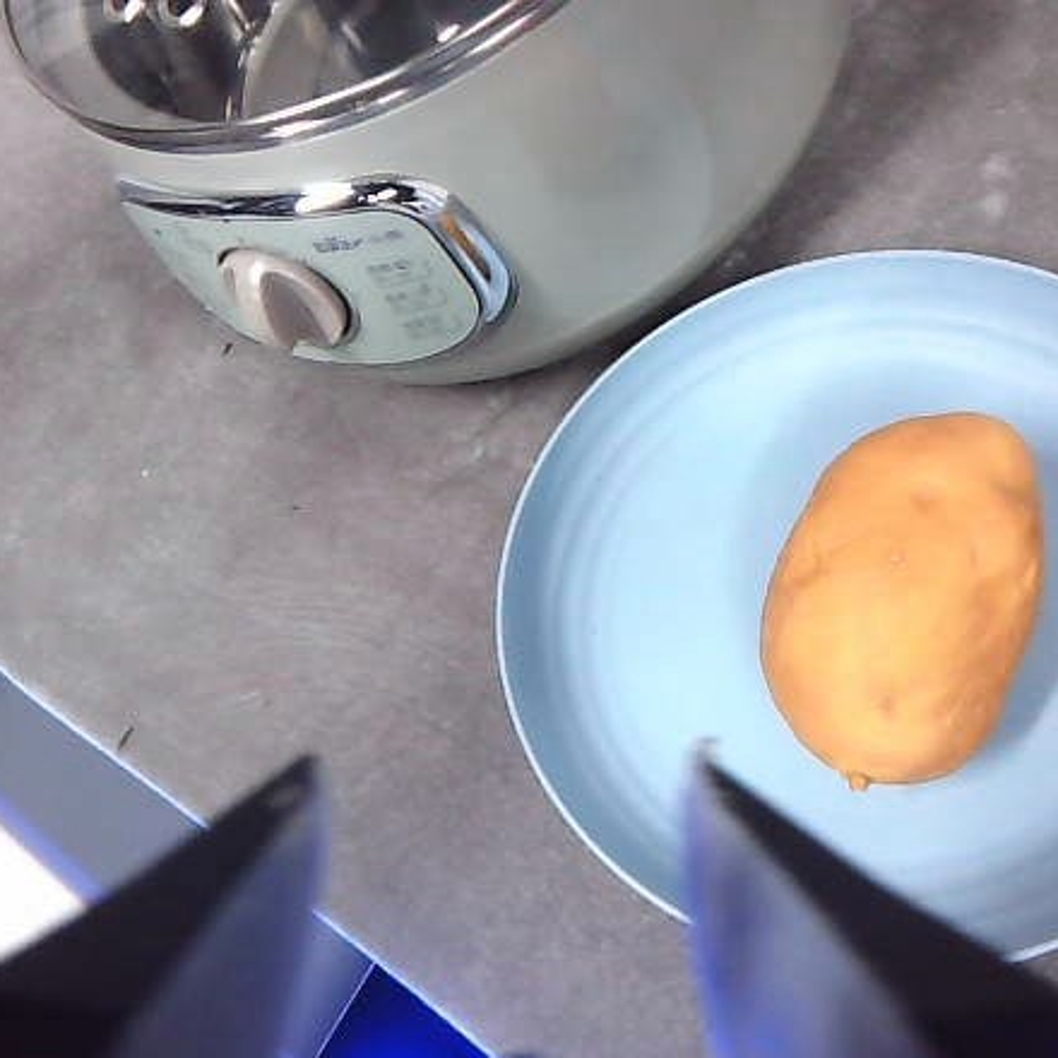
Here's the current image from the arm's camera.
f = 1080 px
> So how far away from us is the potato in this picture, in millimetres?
244 millimetres.
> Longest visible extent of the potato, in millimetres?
93 millimetres.
